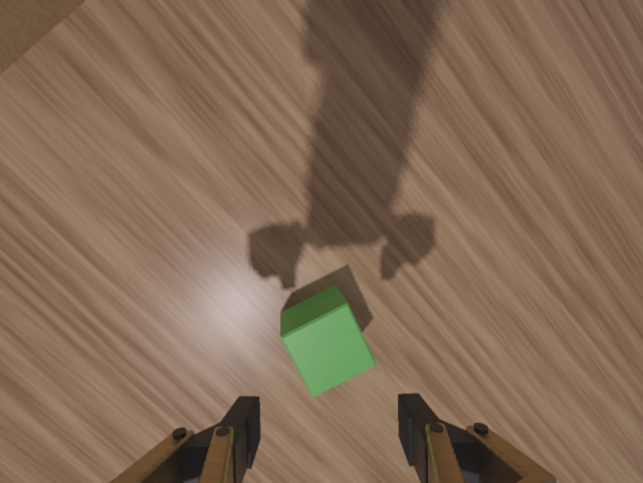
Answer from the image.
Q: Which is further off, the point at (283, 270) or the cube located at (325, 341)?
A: point at (283, 270)
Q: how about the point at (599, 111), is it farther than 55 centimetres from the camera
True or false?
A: False.
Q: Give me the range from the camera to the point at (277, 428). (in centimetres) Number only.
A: 26
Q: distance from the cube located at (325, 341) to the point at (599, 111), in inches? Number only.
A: 11
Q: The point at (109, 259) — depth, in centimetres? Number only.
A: 23
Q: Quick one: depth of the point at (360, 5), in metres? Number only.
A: 0.23
